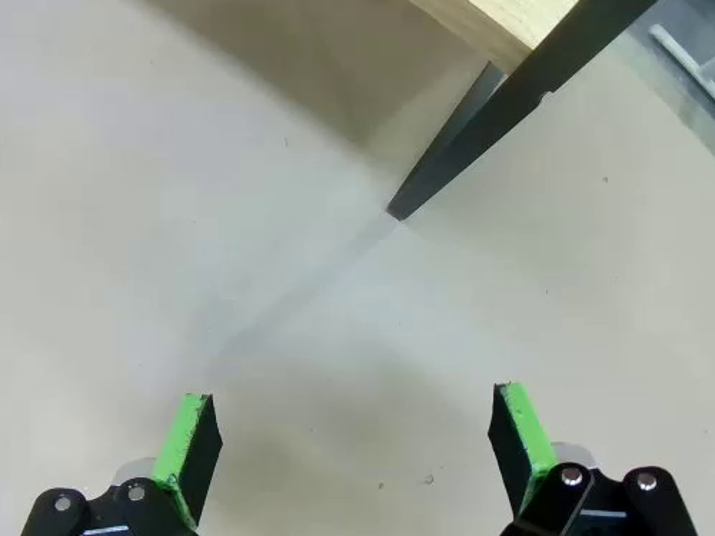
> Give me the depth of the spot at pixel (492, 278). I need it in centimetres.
Depth: 27.6 centimetres.
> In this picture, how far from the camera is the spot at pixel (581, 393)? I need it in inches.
That's 10.9 inches.
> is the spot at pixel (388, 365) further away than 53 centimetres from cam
No.
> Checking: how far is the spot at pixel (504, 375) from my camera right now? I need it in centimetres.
The spot at pixel (504, 375) sits about 27.1 centimetres away.
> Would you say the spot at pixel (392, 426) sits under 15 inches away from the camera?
Yes.
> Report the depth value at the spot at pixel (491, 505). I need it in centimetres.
Maybe 26.1 centimetres.
